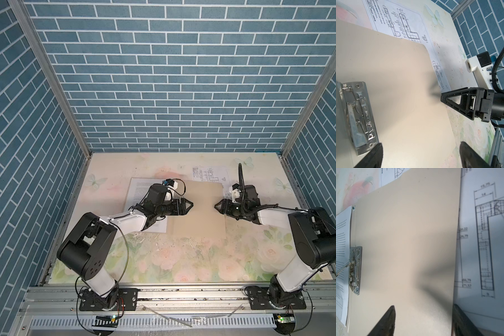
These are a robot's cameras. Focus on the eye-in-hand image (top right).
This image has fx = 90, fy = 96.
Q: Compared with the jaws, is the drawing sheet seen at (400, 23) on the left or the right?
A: Pretty sure it's left.
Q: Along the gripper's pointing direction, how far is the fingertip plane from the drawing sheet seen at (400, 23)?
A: 24.7 cm more.
